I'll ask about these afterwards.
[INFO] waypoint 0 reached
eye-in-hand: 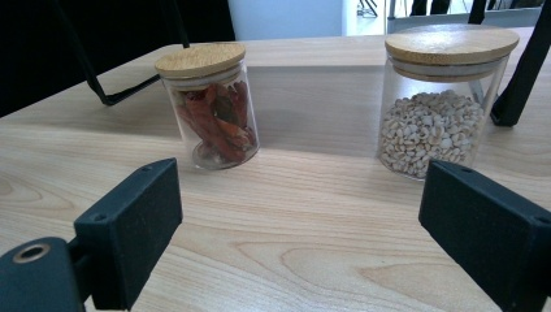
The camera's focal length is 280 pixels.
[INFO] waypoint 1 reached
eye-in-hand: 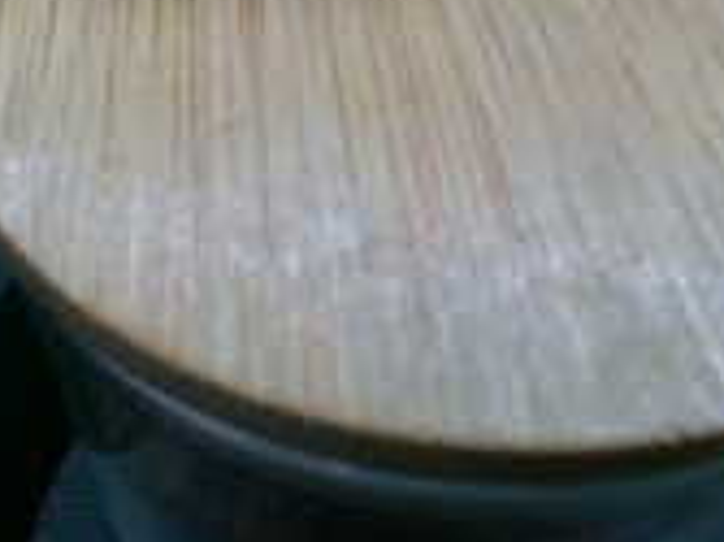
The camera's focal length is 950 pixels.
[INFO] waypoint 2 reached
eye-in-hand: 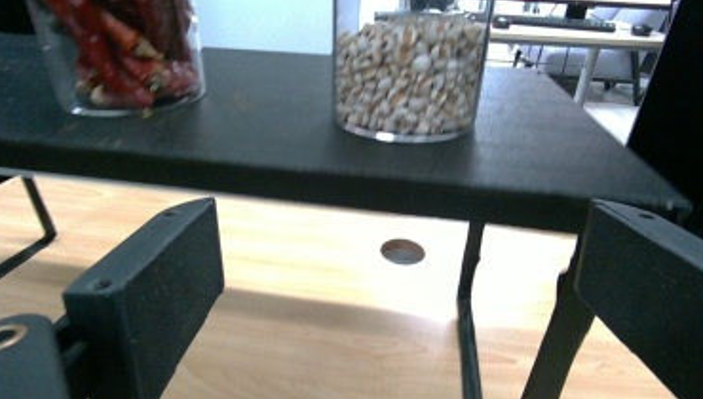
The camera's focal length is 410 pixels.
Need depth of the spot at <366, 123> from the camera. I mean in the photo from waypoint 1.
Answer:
6.0cm
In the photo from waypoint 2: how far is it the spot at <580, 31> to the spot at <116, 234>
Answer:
166.5cm
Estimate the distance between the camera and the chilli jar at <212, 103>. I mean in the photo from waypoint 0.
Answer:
22.5cm
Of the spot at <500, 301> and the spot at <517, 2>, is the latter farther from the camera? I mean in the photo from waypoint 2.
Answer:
yes
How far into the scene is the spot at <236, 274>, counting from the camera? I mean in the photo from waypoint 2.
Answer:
41.4cm
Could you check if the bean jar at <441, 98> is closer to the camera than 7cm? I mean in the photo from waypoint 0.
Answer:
no
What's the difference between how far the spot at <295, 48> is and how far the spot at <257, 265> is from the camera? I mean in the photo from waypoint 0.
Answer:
42.2cm
